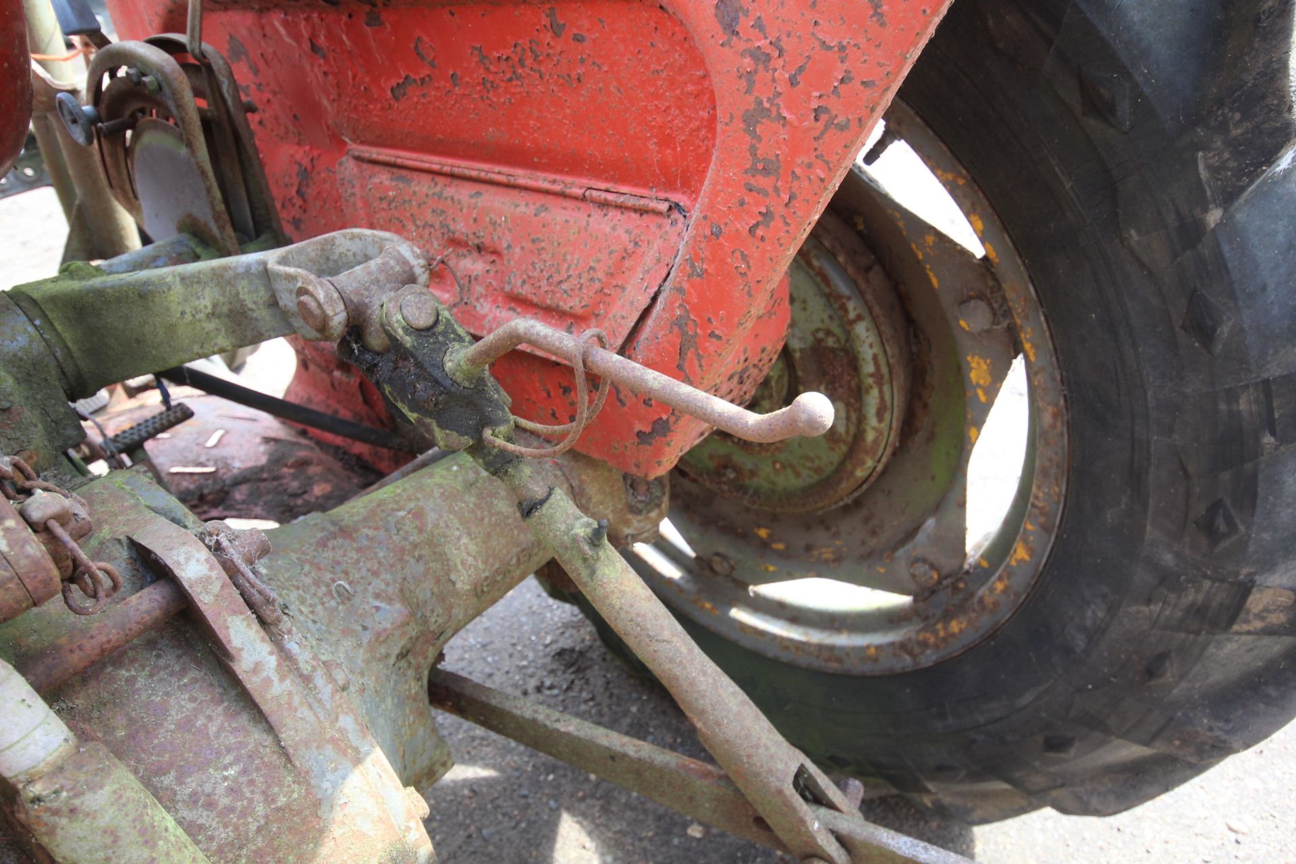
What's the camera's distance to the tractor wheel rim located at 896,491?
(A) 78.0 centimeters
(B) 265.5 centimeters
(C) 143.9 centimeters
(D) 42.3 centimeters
C
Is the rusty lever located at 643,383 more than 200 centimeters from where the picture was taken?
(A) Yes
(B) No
B
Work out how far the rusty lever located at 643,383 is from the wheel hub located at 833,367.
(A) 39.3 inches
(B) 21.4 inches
B
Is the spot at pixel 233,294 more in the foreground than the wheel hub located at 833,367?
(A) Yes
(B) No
A
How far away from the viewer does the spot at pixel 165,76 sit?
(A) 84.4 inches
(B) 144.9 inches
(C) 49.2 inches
C
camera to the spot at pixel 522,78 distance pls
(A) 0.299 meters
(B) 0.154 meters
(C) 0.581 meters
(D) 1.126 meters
D
